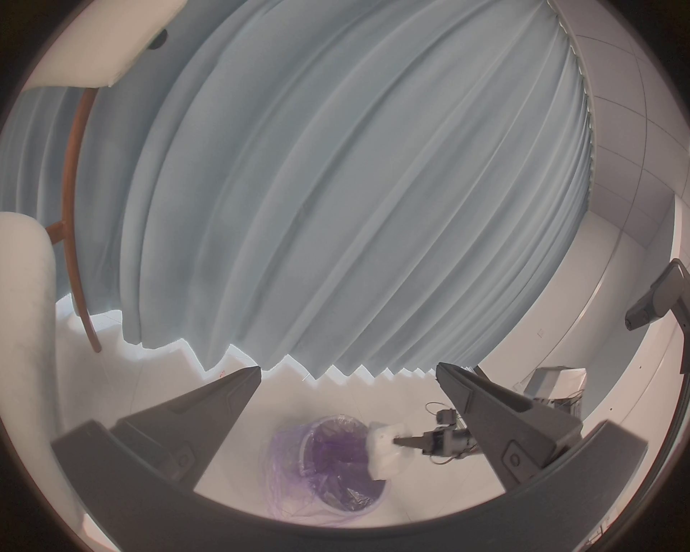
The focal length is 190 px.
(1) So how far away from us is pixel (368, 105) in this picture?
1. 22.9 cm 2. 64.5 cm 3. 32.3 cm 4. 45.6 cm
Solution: 3
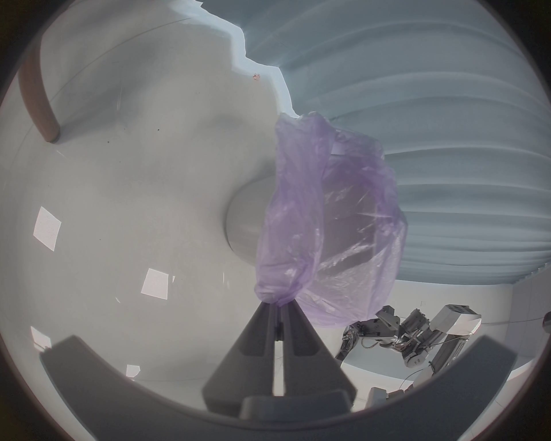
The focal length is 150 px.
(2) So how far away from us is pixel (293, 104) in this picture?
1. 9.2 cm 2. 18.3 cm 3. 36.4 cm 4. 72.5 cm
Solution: 3
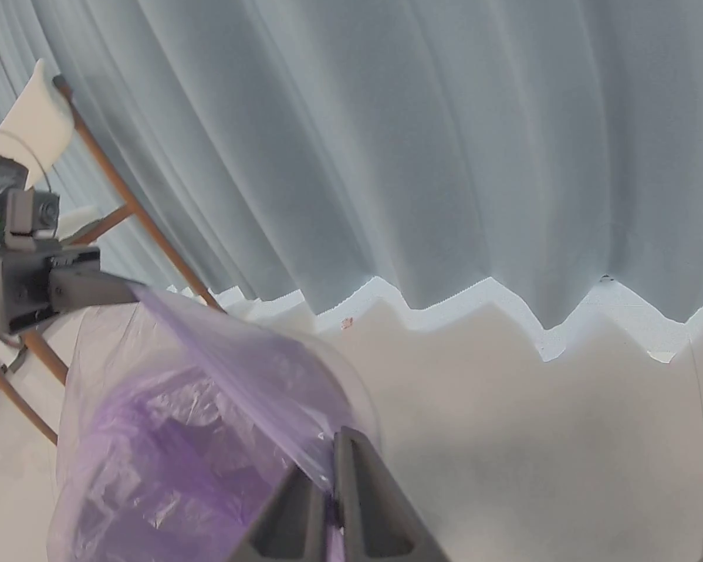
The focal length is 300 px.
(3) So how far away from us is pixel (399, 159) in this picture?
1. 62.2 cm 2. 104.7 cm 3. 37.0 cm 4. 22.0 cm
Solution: 3
